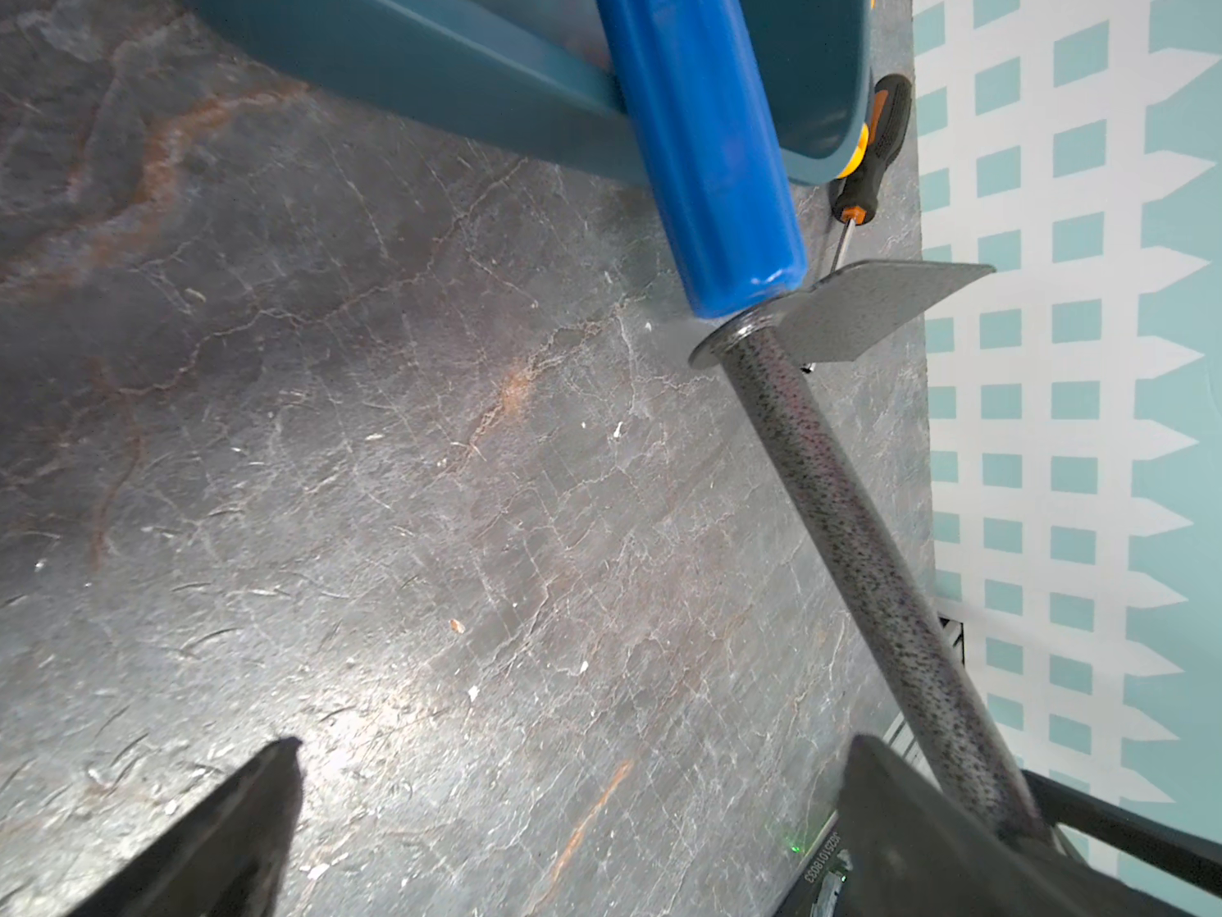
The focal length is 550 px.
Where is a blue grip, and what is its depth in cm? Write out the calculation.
Pixel: (680, 44)
Opposite edges: (643, 158), (771, 118)
Size in pixels = √((771 - 643)² + (158 - 118)²) = 134 px
Actual size ≈ 2.7 cm
Distance from the camera = focal length × actual size / size in pixels = 550 × 2.7 / 134 = 11.1 cm
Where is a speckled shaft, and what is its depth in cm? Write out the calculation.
Pixel: (953, 728)
Opposite edges: (850, 611), (913, 578)
Size in pixels = √((913 - 850)² + (611 - 578)²) = 71 px
Actual size ≈ 2.1 cm
Distance from the camera = focal length × actual size / size in pixels = 550 × 2.1 / 71 = 16.3 cm
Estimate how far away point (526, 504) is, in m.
0.211
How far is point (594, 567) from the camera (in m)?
0.235
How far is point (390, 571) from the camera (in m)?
0.177
